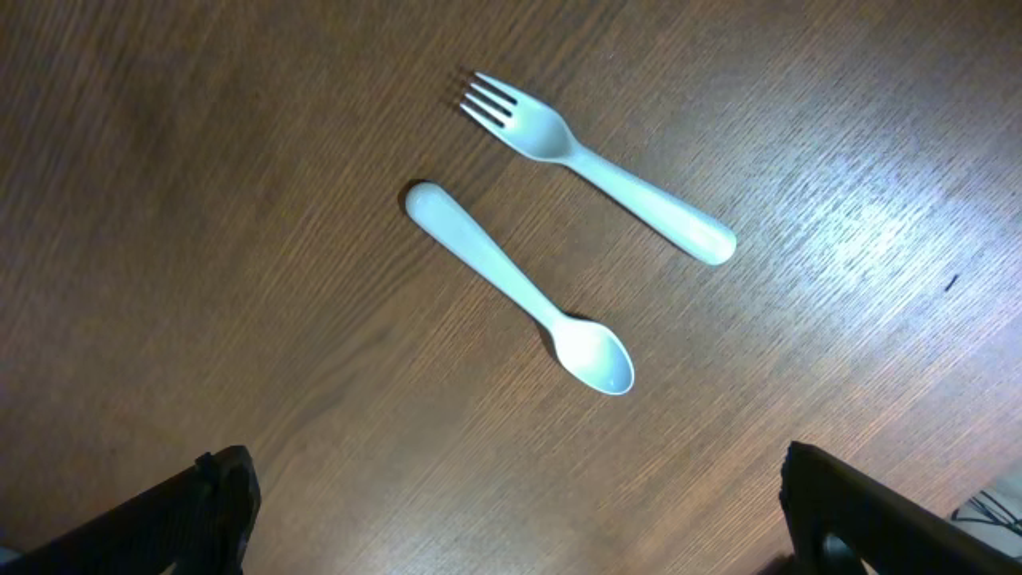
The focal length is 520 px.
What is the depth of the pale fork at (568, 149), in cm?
26.7
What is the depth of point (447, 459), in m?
0.324
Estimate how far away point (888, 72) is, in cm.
25.0
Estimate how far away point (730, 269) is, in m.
0.284
